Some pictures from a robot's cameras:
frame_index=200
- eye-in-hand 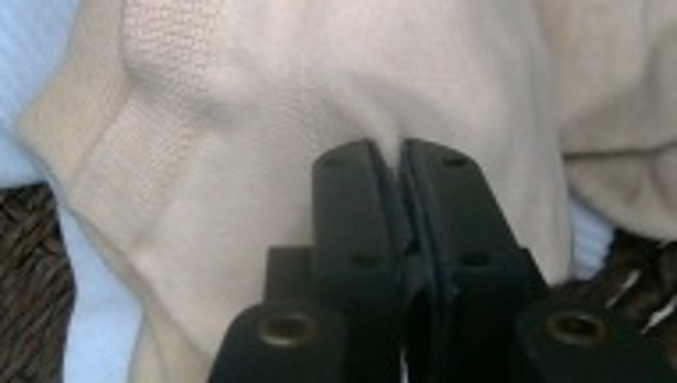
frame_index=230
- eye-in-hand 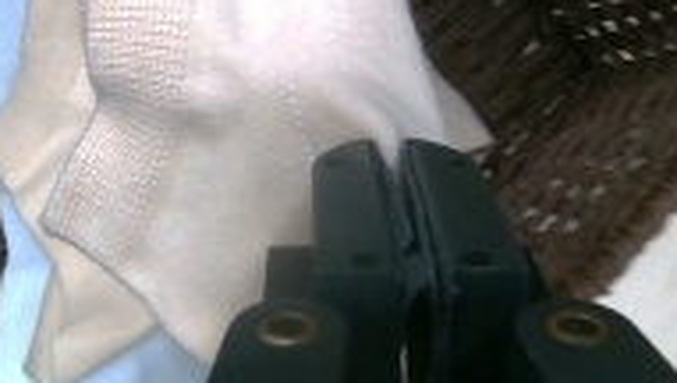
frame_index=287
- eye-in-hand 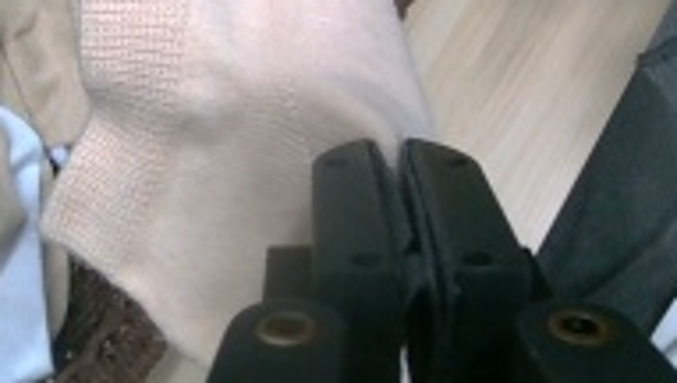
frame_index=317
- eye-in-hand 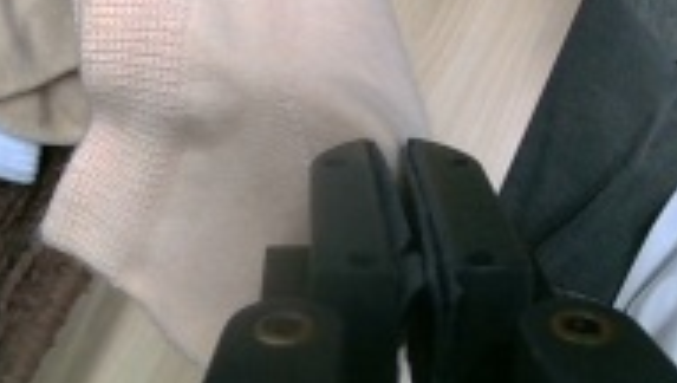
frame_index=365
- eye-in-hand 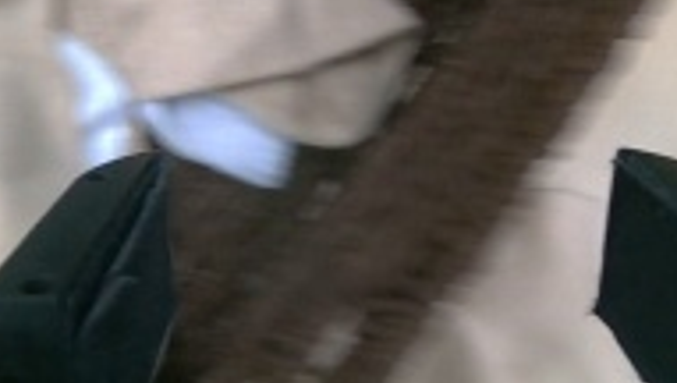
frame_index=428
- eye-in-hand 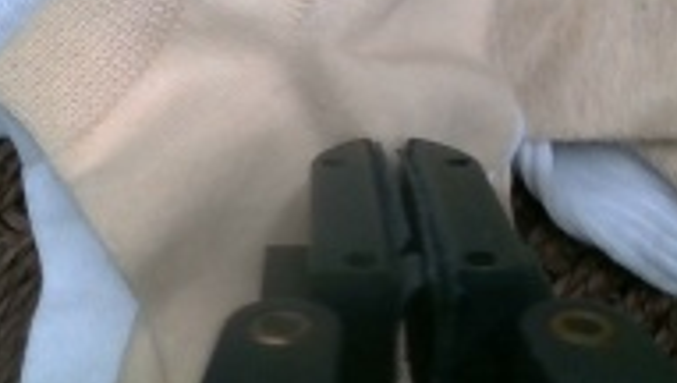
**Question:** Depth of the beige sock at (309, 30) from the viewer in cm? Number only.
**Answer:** 9.6

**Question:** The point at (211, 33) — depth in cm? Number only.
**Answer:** 9.3

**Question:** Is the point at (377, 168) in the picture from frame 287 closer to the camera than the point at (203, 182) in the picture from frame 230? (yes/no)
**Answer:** yes

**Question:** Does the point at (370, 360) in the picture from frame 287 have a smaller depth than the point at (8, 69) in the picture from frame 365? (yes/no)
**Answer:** yes

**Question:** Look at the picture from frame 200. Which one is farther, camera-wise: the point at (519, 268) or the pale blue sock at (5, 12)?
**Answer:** pale blue sock at (5, 12)

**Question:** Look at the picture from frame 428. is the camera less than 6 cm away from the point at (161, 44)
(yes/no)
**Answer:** no

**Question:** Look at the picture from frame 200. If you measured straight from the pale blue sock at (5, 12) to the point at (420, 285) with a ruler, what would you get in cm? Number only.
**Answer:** 11.0

